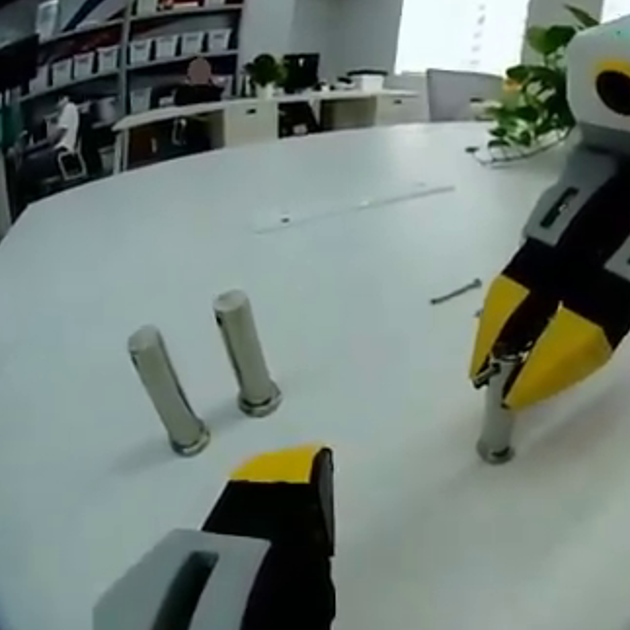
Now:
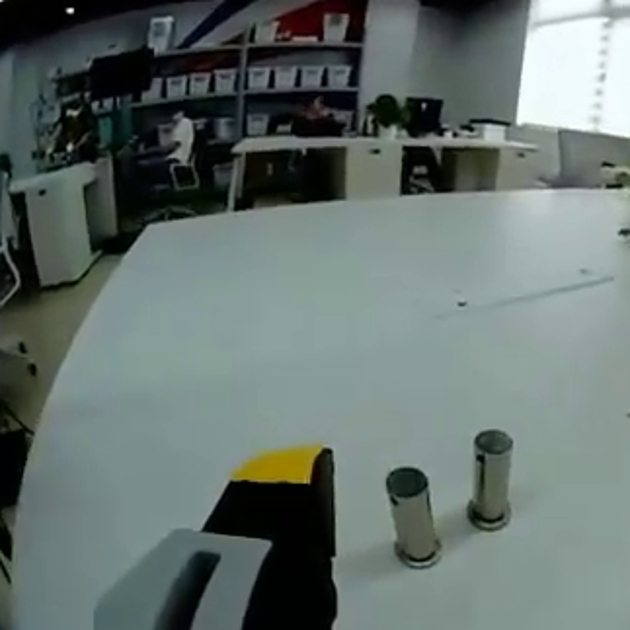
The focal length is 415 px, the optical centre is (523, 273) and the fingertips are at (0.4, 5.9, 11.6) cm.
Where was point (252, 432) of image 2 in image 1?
[105, 365]
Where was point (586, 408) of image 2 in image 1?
[386, 298]
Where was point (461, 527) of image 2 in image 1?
[231, 414]
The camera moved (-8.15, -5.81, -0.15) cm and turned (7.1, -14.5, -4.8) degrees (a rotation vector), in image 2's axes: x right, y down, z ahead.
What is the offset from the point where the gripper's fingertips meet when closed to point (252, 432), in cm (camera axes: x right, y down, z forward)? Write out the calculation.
Same point in image 1: (105, 365)
Lens distortion: too large to triangulate
Depth ≈ 23.8 cm
Right of the camera ≈ -19.7 cm
Down from the camera ≈ 11.5 cm
From the fingertips = (right, down, depth) - fingertips = (-19.7, 11.5, 23.8) - (0.4, 5.9, 11.6) = (-20.1, 5.6, 12.2) cm
If I closed now, would that point be between the fingertips? no
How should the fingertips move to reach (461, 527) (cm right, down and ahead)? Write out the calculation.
Same point in image 1: (231, 414)
Lens distortion: too large to triangulate
Depth ≈ 20.5 cm
Right of the camera ≈ -3.6 cm
Down from the camera ≈ 14.6 cm
From the fingertips = (right, down, depth) - fingertips = (-3.6, 14.6, 20.5) - (0.4, 5.9, 11.6) = (-4.0, 8.7, 8.9) cm
If I closed now, would that point be between the fingertips? no
